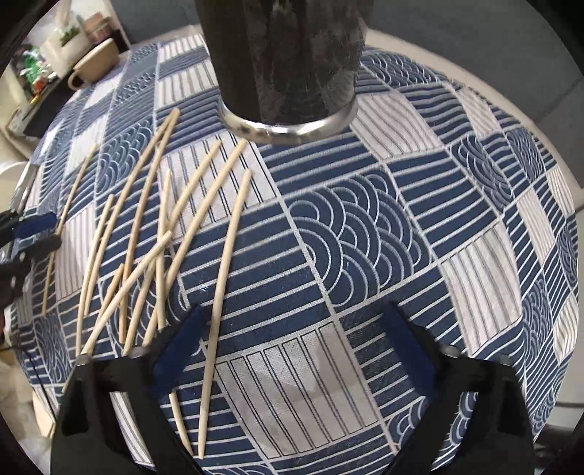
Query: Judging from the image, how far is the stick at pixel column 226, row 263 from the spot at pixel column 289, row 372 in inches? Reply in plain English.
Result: My estimate is 2.6 inches.
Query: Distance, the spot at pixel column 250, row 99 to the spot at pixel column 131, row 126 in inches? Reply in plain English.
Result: 5.5 inches
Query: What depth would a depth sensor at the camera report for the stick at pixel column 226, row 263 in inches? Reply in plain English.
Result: It's 4.5 inches away.
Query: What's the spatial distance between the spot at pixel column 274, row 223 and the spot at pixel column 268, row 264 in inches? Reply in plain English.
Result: Straight line: 0.9 inches.
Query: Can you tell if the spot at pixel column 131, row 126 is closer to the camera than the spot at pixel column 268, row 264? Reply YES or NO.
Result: NO
